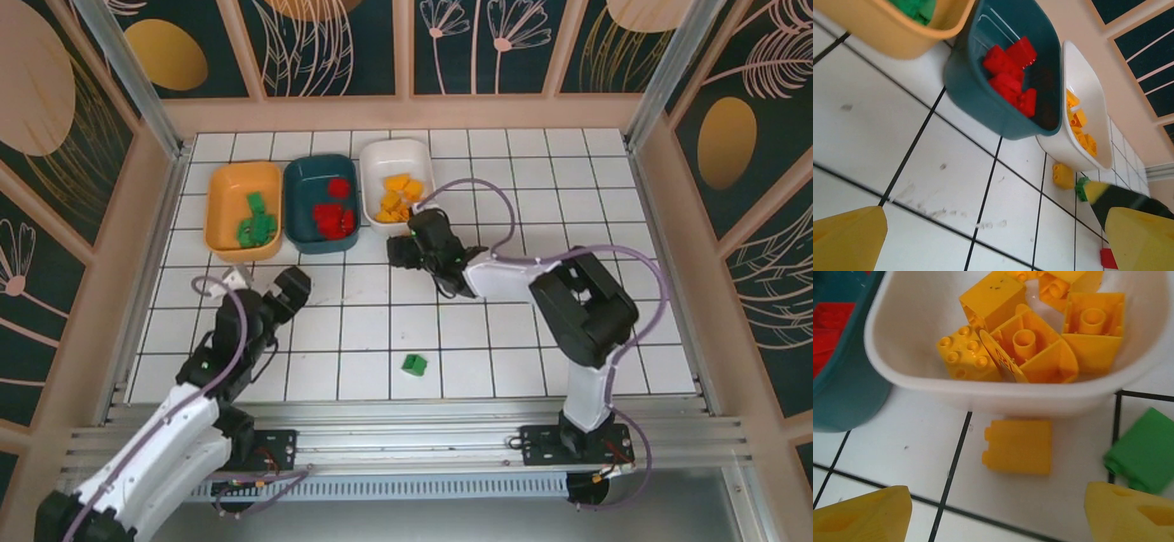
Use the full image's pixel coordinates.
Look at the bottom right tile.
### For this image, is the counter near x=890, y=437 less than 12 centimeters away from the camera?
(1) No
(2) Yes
(1) No

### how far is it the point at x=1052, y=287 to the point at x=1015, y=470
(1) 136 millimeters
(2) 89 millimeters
(1) 136 millimeters

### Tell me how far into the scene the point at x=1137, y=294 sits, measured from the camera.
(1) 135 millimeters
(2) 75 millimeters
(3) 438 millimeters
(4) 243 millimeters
(1) 135 millimeters

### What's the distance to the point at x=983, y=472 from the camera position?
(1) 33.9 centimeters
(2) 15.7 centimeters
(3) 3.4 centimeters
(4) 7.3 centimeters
(2) 15.7 centimeters

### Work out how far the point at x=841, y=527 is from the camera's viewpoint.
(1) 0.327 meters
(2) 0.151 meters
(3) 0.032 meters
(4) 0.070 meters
(4) 0.070 meters

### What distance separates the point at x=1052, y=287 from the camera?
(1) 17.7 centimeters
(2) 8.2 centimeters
(1) 17.7 centimeters

